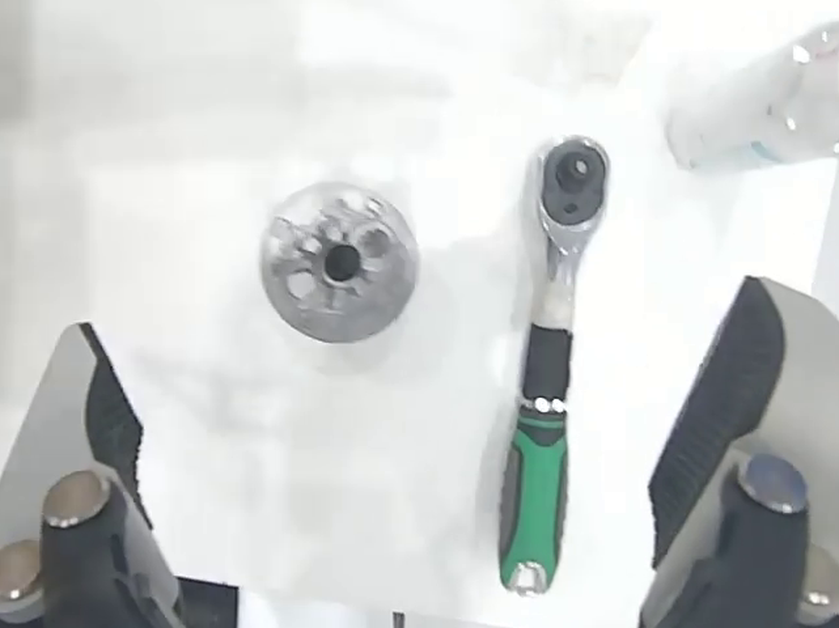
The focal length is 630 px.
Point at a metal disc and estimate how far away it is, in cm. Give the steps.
Pixel: (304, 284)
Edges: (339, 182), (339, 343)
Apparent span = 343 - 182 = 161 px
Real span ≈ 5.9 cm
Distance = focal length · real span / apparent span = 630 · 5.9 / 161 = 23.1 cm
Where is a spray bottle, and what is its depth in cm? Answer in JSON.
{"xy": [772, 109], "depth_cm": 18.3}
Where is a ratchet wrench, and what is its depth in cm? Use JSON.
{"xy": [532, 487], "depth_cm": 27.8}
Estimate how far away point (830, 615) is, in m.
0.076
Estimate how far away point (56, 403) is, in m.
0.095
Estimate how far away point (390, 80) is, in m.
0.275
